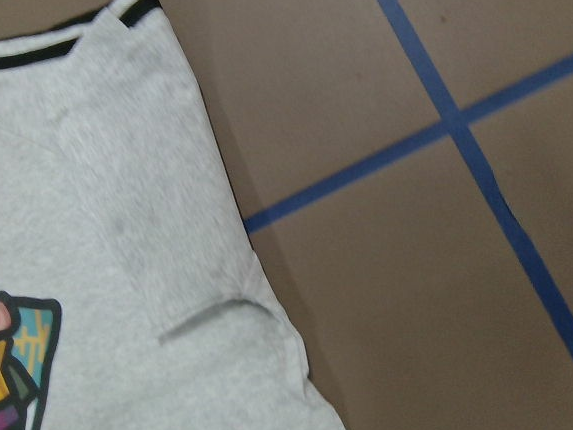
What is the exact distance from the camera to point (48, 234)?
0.327m

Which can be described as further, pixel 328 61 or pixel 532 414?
pixel 328 61

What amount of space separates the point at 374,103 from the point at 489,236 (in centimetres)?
9.7

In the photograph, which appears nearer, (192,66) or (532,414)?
(532,414)

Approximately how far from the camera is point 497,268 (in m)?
0.245

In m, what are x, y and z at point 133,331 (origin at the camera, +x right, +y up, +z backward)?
(-0.100, -0.076, -0.301)

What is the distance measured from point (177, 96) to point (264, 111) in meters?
0.059

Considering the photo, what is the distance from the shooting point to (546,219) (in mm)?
240

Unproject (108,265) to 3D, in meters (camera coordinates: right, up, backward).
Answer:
(-0.121, -0.034, -0.310)

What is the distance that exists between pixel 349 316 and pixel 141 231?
144 mm

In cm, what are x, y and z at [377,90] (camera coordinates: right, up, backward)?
(5.3, 7.2, -27.0)

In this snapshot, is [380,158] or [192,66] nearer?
[380,158]

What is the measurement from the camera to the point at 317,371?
26.7 cm

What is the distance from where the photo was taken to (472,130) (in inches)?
9.99

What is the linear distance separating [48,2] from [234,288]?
26.4 cm

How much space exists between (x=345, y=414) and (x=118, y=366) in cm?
15.0

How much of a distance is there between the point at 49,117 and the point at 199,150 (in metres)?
0.128

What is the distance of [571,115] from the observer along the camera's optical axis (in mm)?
241

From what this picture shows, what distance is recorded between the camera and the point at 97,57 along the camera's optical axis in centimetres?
32.0

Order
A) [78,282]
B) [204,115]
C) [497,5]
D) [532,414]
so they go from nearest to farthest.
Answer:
[532,414] → [497,5] → [204,115] → [78,282]

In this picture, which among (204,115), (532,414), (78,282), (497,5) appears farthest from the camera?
(78,282)

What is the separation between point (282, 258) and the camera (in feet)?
0.912

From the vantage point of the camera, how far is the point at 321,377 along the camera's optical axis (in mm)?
266
